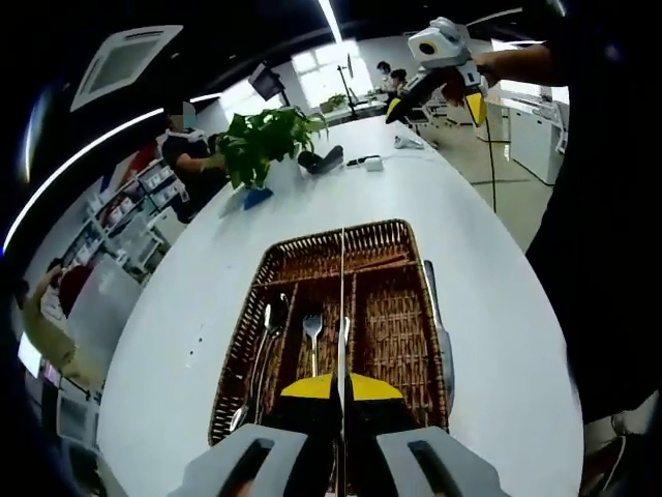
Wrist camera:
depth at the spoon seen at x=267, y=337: 300 mm
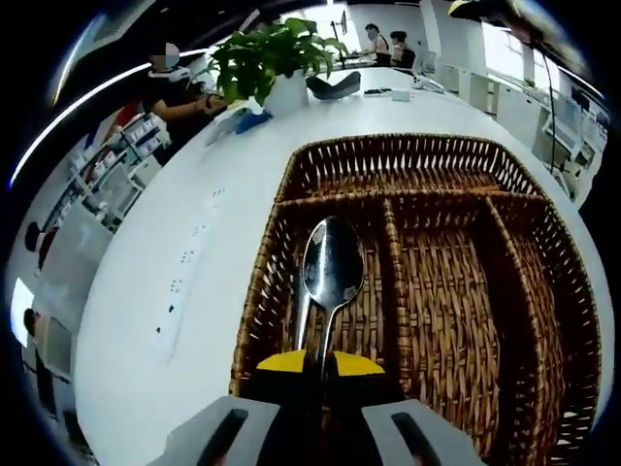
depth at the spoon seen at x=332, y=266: 134 mm
